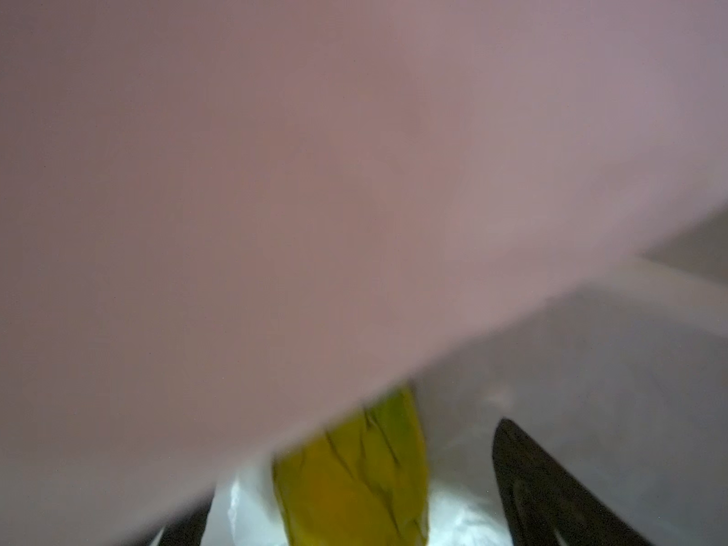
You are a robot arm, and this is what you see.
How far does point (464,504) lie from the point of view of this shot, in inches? Roughly 4.3 in.
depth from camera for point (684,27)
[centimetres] 9.5 cm, roughly.
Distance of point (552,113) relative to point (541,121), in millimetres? Best guess: 4 mm.
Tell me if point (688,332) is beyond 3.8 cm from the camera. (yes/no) Yes
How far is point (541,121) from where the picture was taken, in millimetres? It's 109 mm away.
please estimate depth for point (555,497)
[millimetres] Close to 69 mm.
